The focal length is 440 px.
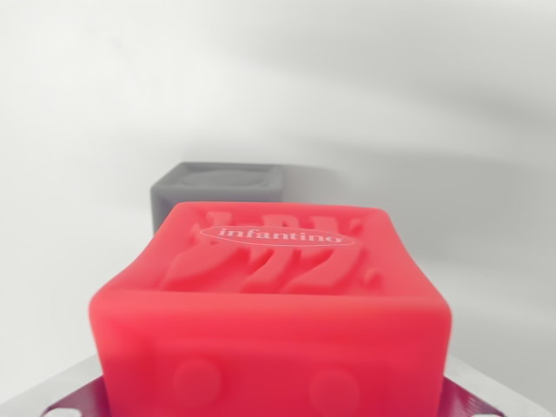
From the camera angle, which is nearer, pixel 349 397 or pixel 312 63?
pixel 349 397

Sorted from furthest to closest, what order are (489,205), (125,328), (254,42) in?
(489,205) → (254,42) → (125,328)

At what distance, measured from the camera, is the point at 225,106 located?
0.222m

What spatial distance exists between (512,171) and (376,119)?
77mm

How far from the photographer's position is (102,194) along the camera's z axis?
0.771 ft

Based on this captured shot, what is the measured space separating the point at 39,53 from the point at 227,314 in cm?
20.5

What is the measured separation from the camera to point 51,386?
82mm

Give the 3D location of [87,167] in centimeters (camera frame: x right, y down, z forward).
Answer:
(-10.3, -2.2, 23.1)

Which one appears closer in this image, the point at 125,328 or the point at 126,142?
the point at 125,328

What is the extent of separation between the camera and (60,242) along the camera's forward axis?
9.55 inches

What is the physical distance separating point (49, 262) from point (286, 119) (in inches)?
6.03

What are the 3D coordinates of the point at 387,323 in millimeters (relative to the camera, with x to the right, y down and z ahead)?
(17, 18, 71)

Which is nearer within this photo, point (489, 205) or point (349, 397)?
point (349, 397)

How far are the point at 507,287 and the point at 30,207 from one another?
265 mm

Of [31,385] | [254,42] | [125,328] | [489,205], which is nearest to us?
[125,328]

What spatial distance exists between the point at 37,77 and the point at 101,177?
0.056m

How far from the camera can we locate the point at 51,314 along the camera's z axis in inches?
10.04

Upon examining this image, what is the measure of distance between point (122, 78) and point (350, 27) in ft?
0.375

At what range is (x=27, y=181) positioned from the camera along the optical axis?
0.233 m

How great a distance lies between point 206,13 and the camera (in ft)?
0.690

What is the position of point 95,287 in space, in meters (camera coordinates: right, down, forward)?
(-0.107, 0.044, 0.250)

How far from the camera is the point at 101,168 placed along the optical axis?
23.1cm

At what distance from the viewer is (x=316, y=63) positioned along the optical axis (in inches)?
8.52
